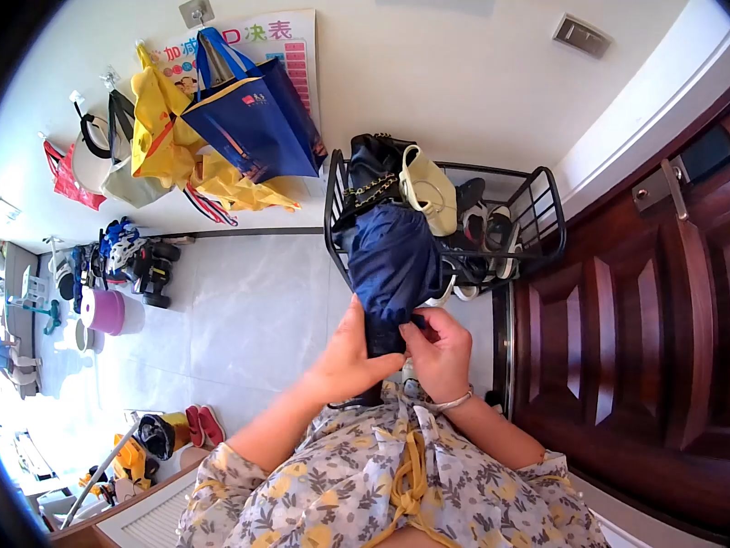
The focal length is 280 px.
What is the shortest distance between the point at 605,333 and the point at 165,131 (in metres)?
1.307

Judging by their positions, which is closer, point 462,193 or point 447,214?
point 447,214

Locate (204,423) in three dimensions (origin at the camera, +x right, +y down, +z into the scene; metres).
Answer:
(-0.880, 0.777, 1.162)

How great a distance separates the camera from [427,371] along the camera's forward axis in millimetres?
275

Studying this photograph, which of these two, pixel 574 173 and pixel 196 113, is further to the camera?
pixel 574 173

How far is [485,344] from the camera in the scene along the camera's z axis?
4.082ft

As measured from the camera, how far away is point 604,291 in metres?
0.624

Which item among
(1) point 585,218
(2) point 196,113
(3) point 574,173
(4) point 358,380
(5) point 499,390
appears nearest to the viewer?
(4) point 358,380

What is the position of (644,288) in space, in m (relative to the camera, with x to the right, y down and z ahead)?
(0.709, 0.030, 0.444)

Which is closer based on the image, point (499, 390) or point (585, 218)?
point (585, 218)

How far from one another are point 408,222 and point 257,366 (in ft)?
4.302

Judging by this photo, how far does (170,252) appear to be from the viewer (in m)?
1.395

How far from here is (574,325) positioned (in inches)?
29.91

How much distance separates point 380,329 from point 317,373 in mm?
92

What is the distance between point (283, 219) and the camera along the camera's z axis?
117.1cm

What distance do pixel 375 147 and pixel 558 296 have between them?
865mm

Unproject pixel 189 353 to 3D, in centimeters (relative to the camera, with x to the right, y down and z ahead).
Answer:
(-102.3, 44.0, 133.5)

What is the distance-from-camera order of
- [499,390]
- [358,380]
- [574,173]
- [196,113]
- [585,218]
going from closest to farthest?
[358,380] → [196,113] → [574,173] → [585,218] → [499,390]

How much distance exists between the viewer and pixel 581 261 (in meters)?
0.758

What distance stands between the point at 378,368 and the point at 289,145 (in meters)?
0.578

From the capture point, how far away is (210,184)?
832mm

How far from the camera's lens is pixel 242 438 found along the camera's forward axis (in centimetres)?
25.4

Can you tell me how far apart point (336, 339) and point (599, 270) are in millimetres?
852
